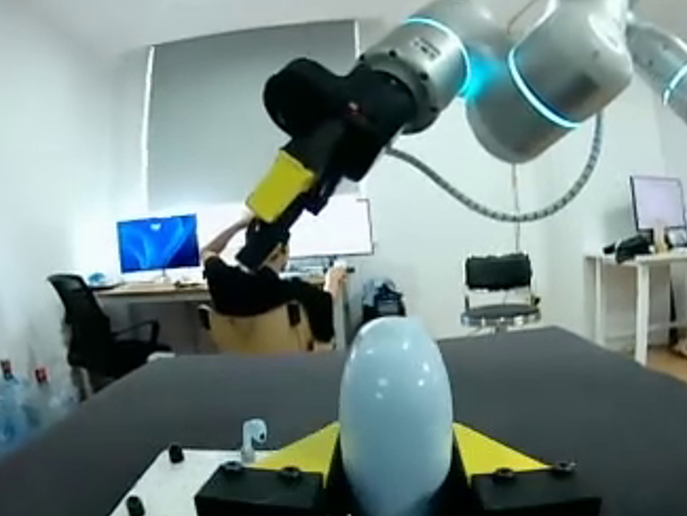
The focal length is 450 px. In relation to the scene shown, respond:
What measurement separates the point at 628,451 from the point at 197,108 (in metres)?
3.122

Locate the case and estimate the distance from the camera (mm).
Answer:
[396, 426], 88 mm

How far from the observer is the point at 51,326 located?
7.284 ft

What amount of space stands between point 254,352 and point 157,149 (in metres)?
1.929

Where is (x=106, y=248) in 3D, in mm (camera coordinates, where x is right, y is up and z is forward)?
(-1688, 68, 2849)

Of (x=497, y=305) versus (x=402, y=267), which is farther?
(x=402, y=267)

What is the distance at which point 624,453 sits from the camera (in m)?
0.254

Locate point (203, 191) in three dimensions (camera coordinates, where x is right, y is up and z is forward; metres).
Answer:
(-0.939, 0.441, 2.863)

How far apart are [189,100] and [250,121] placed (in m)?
0.515

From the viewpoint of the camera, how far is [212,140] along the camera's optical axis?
2859 mm

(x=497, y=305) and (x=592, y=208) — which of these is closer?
(x=497, y=305)

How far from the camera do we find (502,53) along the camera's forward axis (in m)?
0.381

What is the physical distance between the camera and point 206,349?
2630 millimetres

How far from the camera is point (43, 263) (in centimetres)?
219.0

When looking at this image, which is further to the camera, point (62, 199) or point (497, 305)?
point (62, 199)

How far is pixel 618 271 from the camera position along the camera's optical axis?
2.399m

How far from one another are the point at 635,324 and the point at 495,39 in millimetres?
2705

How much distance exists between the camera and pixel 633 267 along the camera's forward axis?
2.384 metres
